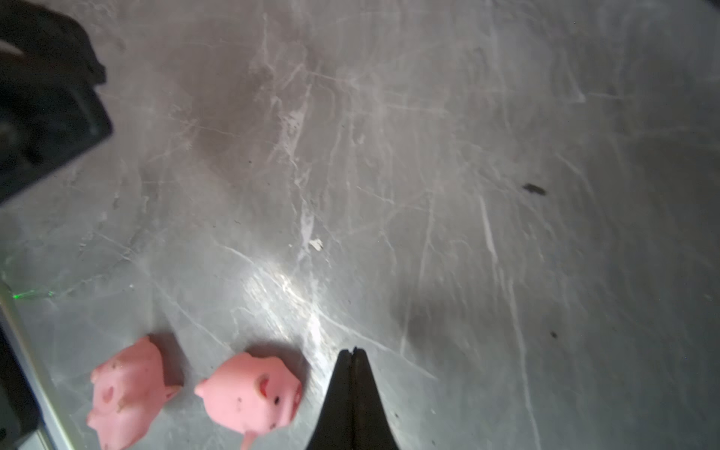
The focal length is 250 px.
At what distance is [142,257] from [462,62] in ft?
0.730

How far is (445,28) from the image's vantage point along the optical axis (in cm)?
14.0

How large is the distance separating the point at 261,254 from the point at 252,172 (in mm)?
47

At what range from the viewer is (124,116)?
17.3 centimetres

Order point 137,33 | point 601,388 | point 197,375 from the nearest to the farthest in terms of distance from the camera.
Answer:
1. point 601,388
2. point 197,375
3. point 137,33

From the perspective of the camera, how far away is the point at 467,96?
136 mm

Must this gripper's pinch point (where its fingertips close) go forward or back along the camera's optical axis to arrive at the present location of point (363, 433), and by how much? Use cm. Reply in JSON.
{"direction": "back", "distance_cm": 3.5}

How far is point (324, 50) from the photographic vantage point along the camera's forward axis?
0.151 metres

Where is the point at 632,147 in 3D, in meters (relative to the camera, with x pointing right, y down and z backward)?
(0.135, -0.032, -0.121)

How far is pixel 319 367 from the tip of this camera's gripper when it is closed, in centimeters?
5.6

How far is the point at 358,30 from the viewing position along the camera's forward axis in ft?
0.486

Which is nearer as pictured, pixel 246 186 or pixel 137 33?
pixel 246 186

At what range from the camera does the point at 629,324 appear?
0.385ft

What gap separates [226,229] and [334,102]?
0.097 metres

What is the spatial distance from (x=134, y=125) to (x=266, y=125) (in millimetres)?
96

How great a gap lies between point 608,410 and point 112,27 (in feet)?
1.189

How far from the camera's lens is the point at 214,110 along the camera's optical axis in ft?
0.528

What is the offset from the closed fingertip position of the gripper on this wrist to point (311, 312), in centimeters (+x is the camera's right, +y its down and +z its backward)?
(-2.2, -0.1, -4.8)

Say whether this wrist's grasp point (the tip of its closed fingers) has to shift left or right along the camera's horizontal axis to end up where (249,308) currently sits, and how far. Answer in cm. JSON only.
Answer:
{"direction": "left", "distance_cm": 5.9}

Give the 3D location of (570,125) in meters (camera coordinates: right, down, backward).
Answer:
(0.110, -0.043, -0.126)

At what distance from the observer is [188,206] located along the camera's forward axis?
0.525 feet

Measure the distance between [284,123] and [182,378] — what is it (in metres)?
0.158

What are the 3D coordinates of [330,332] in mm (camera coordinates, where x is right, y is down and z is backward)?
(-12, 60, -140)

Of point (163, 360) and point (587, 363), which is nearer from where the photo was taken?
point (587, 363)

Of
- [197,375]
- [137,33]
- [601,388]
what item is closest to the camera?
[601,388]

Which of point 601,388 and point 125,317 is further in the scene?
point 125,317

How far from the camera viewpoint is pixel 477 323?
0.420 feet
